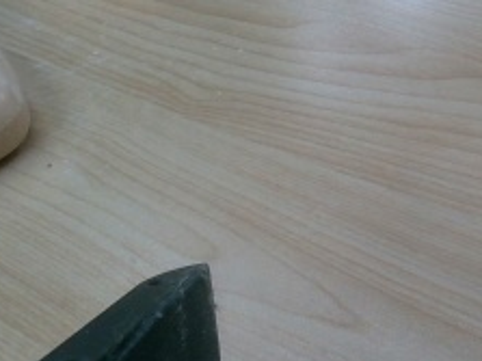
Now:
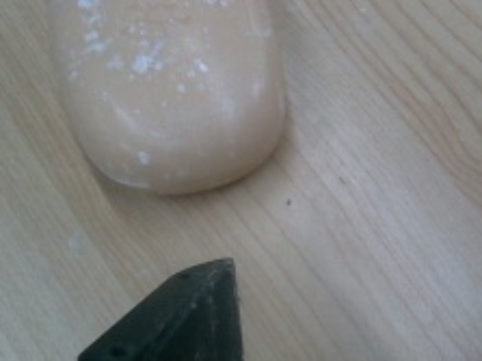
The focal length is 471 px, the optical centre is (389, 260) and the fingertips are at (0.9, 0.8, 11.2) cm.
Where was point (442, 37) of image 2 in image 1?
[160, 49]
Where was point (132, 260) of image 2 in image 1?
out of view
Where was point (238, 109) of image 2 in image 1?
out of view
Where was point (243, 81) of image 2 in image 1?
out of view
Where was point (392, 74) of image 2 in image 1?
[123, 77]
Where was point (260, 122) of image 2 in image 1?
out of view
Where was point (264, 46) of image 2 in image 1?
out of view
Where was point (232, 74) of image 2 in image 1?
out of view
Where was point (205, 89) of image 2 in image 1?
out of view
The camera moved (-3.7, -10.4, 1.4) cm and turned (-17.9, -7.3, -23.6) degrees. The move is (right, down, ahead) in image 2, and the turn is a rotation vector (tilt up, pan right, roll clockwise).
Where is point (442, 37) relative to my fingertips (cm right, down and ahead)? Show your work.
Match in image 1: (160, 49)
Lens distortion: small
Without the rotation = (160, 49) rotated by (17.9, 7.3, 23.6) degrees = (337, -230)
Parallax in y = -230 - 37 = -267 px
Pixels from centre = -230 - 260 = -490 px
Depth = (focal length * move down - pixels from centre * move ahead) / parallax = (471 * (-10.4) - (-490) * 1.4) / (-267) = (-4898.4 - (-686)) / (-267) = -4212.4 / (-267) = 15.8 cm
Right of the camera = (x - centre x) * depth / focal length = (442 - 389) * 15.8 / 471 = 1.8 cm
Down from the camera = (y - centre y) * depth / focal length = (37 - 260) * 15.8 / 471 = -7.5 cm
Offset = (right, down, depth) - fingertips = (1.8, -7.5, 15.8) - (0.9, 0.8, 11.2) = (0.9, -8.3, 4.6) cm
Is that point where the fingertips would close? no
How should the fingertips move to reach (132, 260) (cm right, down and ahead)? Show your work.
Match in image 1: out of view, so can't triangulate
Depth by eye ~ 12.5 cm
Right of the camera = (x - centre x) * depth / focal length = (132 - 389) * 12.5 / 471 = -6.8 cm
Down from the camera = (y - centre y) * depth / focal length = (260 - 260) * 12.5 / 471 = 0.0 cm
Offset = (right, down, depth) - fingertips = (-6.8, 0.0, 12.5) - (0.9, 0.8, 11.2) = (-7.7, -0.8, 1.3) cm
Is that point where the fingertips would close? no
